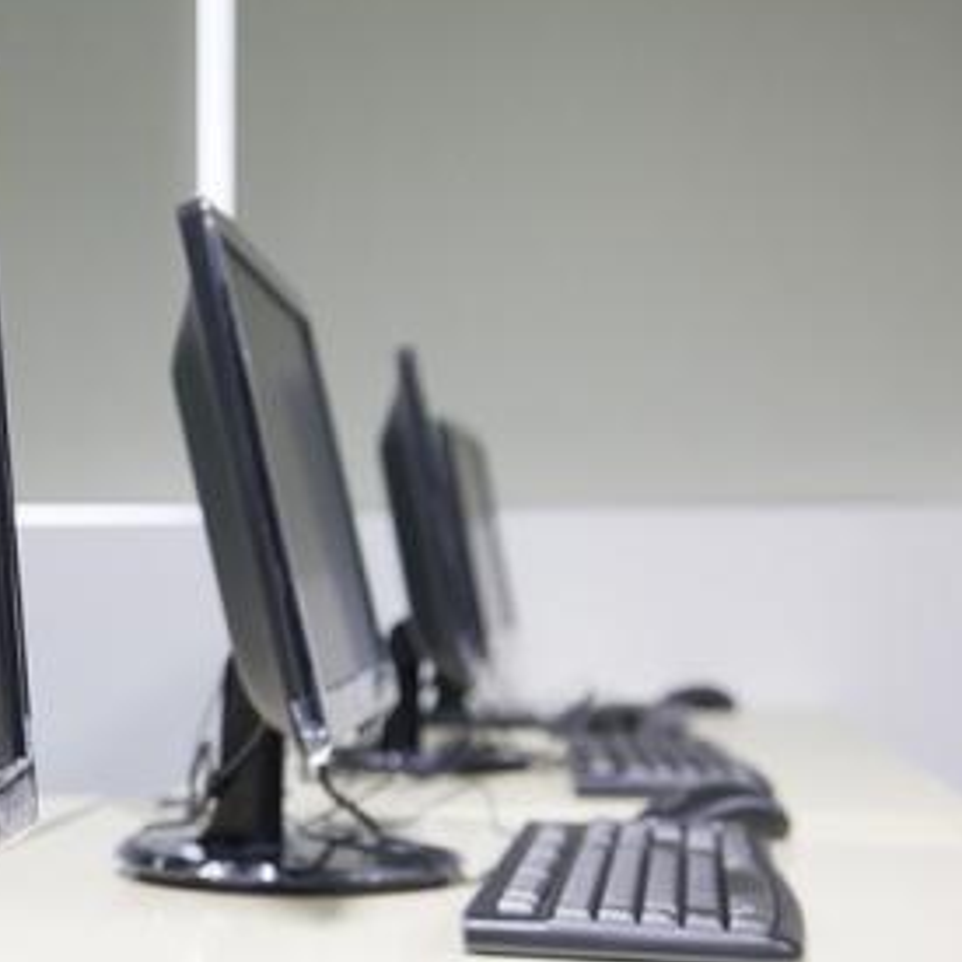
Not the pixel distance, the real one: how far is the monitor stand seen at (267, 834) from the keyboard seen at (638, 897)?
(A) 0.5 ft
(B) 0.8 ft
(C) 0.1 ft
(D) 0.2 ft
(B)
